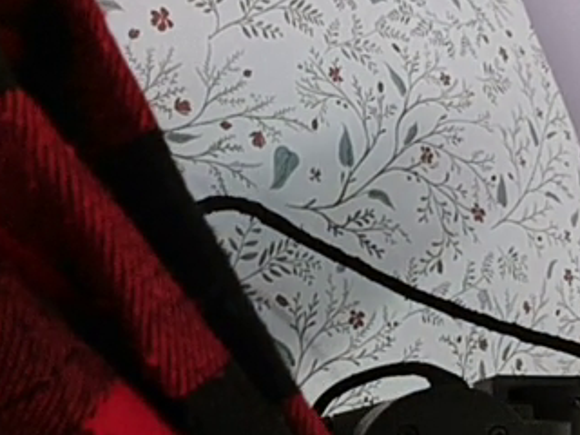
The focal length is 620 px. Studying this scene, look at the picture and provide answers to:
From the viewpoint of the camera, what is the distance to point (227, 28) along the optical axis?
1.333 feet

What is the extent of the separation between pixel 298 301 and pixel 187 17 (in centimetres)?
19.9

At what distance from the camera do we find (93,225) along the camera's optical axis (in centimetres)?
7.4

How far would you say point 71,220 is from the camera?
0.243ft

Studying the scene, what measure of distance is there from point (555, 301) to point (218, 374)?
57.3 centimetres

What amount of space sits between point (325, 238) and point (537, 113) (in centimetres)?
35.9

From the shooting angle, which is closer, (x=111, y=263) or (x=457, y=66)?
(x=111, y=263)

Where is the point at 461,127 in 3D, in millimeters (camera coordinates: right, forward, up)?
(153, 540, 83)

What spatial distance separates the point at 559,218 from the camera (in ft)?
2.024

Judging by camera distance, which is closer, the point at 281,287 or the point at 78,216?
the point at 78,216

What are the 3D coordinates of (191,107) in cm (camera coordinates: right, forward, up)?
(-6.1, 37.6, 6.8)

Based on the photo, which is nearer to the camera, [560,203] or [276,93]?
[276,93]

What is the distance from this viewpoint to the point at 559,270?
0.594 meters

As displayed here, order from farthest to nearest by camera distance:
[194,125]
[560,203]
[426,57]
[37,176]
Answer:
[560,203], [426,57], [194,125], [37,176]

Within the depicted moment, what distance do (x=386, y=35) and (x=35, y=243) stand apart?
474 millimetres

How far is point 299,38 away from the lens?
0.446 meters

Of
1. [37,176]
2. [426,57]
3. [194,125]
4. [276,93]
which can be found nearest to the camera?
[37,176]

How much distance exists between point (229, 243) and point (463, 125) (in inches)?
10.92

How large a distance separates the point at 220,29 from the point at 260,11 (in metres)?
0.042

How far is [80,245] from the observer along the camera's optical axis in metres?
0.075

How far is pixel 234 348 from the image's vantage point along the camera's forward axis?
8.1 cm

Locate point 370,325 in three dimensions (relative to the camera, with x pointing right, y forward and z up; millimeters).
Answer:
(56, 422, -75)

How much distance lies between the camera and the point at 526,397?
0.244m
